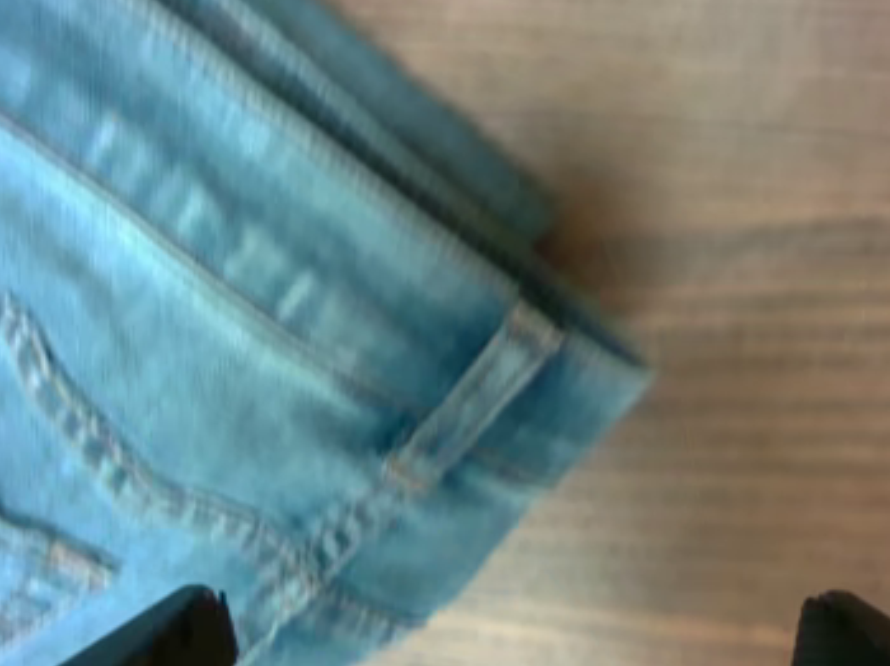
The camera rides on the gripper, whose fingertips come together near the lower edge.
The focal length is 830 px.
Report the distance the jeans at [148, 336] lies ahead of the fingertips along the gripper's heading. Use a full sentence.

The gripper's remaining advance to be level with the jeans is 13 cm.

From the jaws, how far left or right is the jeans? Use a full sentence.

Centering the tool tip on the jeans calls for a sideways translation of 10 cm to the left.

